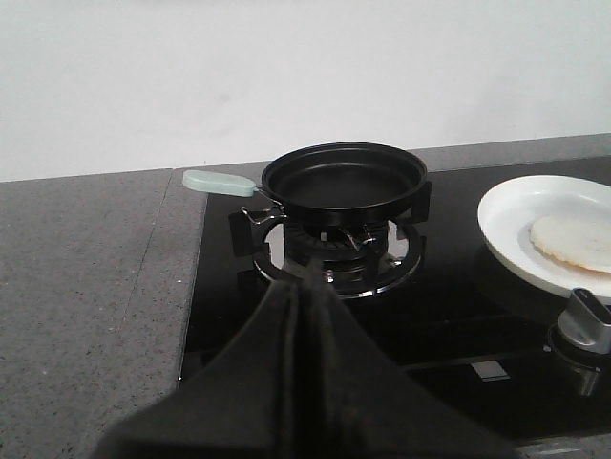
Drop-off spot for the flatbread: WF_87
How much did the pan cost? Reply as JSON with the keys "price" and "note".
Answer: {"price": null, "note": "The photo can't show what the pan cost."}
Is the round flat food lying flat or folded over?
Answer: Lying flat
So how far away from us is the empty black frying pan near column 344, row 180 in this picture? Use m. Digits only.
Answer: 0.521
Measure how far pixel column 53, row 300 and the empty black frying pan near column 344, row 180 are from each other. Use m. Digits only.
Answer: 0.317
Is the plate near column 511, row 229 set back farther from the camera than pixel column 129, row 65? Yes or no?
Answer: No
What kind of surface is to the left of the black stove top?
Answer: It is a grey, speckled countertop.
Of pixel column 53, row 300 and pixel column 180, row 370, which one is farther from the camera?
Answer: pixel column 53, row 300
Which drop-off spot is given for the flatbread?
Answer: The drop-off spot given for the flatbread is WF_87.
